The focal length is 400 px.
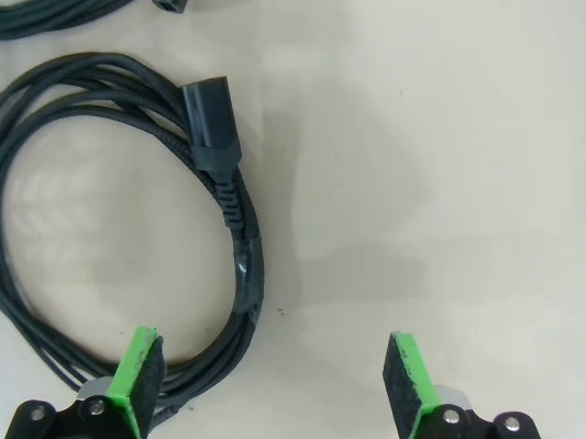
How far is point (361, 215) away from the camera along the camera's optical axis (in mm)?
170

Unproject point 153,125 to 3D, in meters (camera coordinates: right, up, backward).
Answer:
(-0.055, 0.037, -0.147)

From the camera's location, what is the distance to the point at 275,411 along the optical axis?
20.8 centimetres

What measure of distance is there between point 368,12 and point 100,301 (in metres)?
0.179

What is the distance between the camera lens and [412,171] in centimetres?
16.3

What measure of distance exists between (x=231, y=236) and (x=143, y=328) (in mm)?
49

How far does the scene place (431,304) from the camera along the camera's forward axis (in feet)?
0.612

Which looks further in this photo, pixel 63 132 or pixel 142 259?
pixel 142 259

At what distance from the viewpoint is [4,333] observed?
7.44 inches

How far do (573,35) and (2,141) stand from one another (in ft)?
0.877

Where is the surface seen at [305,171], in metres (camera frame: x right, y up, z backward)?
(0.005, 0.019, -0.163)

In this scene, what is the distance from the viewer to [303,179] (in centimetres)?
16.4

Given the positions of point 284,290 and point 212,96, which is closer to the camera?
point 212,96

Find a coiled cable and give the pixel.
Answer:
(233,217)

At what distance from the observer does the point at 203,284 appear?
179 mm

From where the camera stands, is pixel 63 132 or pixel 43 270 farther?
pixel 43 270

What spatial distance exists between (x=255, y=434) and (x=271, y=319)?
0.086m

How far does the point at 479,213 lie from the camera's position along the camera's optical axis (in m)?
0.171
